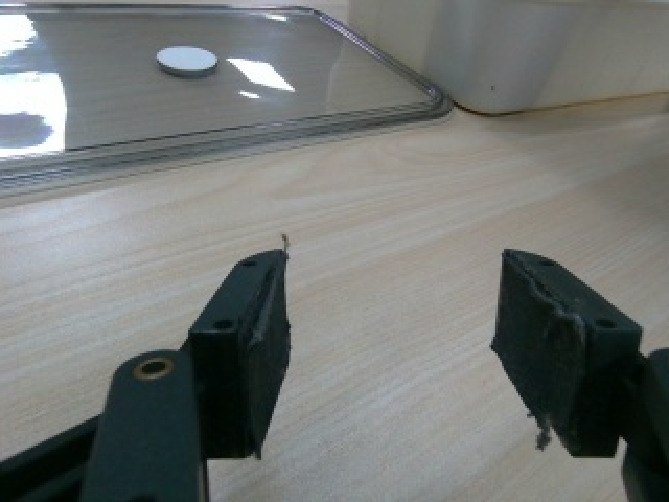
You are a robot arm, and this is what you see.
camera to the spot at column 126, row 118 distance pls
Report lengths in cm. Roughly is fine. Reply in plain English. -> 23 centimetres, roughly.
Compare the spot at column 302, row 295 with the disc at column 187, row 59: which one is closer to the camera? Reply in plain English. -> The spot at column 302, row 295 is closer.
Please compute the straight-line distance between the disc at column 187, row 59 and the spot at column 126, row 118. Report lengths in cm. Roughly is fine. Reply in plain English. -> Looks like 7 centimetres.
